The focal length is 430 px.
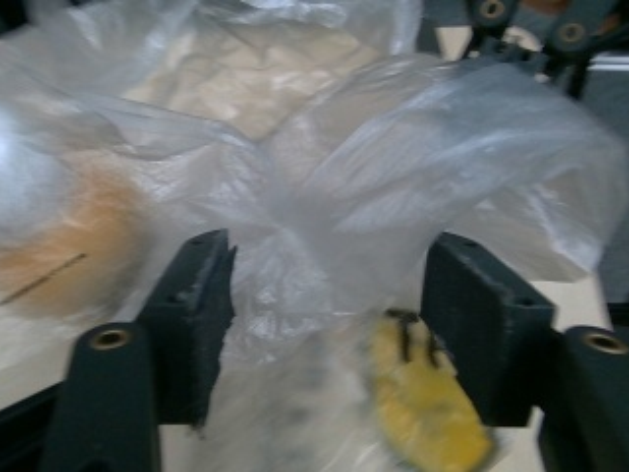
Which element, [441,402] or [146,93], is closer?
[441,402]

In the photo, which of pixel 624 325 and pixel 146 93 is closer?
pixel 146 93

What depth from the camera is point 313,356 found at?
0.237 m

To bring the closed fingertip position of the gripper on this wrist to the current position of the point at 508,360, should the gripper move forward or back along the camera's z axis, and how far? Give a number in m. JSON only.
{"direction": "back", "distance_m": 0.036}

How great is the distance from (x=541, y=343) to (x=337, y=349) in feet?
0.556

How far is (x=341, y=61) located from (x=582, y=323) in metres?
0.239

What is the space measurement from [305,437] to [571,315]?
6.39 inches

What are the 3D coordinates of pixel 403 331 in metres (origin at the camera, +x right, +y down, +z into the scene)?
(0.049, 0.053, 0.238)

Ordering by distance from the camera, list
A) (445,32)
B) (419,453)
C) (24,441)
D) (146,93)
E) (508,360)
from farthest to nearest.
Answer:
(445,32)
(146,93)
(419,453)
(508,360)
(24,441)

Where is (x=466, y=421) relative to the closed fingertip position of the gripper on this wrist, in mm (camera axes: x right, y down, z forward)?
(73, 86, 104)

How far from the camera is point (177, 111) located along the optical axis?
1.021 feet

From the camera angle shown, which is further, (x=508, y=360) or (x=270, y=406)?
(x=270, y=406)

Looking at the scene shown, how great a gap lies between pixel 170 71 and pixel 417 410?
0.985 ft

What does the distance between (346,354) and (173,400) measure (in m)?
0.176

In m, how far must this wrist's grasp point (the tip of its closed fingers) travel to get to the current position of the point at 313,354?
0.137

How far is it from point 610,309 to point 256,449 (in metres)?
0.410

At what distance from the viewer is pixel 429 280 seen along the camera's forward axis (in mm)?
114

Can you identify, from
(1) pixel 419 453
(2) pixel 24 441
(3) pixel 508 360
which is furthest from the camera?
(1) pixel 419 453

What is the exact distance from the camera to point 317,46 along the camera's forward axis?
1.104 ft

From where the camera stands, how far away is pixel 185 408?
7.0 centimetres

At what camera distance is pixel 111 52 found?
0.339 meters

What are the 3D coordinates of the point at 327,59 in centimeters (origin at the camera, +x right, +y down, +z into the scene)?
(0.9, -13.6, 33.2)

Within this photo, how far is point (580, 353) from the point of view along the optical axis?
0.069 meters

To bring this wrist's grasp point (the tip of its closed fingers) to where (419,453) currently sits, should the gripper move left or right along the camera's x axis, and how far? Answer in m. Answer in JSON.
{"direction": "right", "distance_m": 0.049}

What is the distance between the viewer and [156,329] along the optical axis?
68 mm

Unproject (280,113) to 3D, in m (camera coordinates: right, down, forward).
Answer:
(-0.025, -0.089, 0.310)

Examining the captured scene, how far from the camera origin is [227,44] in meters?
0.342
